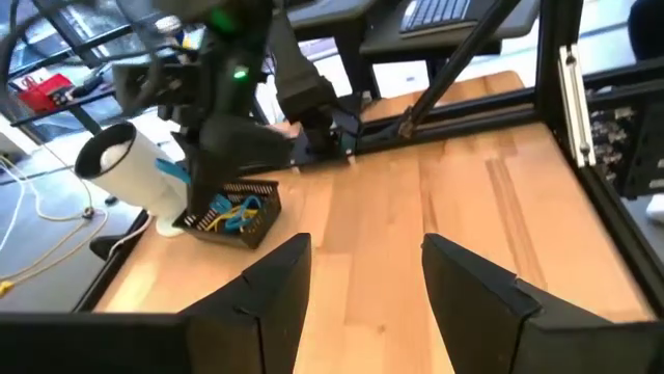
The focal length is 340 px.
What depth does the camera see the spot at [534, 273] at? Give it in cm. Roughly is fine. 35 centimetres.
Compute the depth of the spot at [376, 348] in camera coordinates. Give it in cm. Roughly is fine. 35 centimetres.
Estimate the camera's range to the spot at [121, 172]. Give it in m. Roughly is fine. 0.49 metres.
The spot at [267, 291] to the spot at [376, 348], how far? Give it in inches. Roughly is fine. 13 inches.
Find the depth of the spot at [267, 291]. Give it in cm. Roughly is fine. 7 centimetres.
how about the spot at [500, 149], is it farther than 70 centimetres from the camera No.
